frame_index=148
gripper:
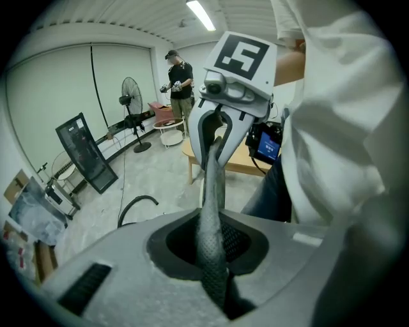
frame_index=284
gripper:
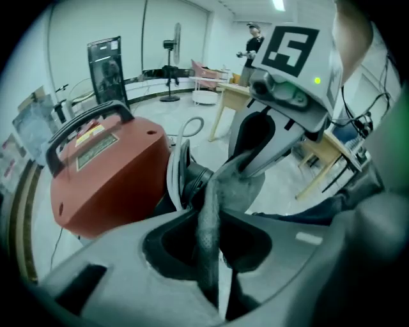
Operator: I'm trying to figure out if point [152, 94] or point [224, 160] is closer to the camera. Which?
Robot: point [224, 160]
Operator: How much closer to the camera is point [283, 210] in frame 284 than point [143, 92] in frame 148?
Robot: 68.2 inches
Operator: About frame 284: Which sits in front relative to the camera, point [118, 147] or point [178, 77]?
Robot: point [118, 147]
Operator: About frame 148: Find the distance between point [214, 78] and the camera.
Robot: 3.8 inches
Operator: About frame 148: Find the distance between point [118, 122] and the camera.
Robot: 72.0 inches
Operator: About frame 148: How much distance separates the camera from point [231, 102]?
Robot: 4.8 inches
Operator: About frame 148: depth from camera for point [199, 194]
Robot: 41.8 inches
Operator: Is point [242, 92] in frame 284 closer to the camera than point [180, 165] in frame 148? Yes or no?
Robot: yes
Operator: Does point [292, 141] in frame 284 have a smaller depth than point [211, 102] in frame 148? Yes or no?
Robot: yes
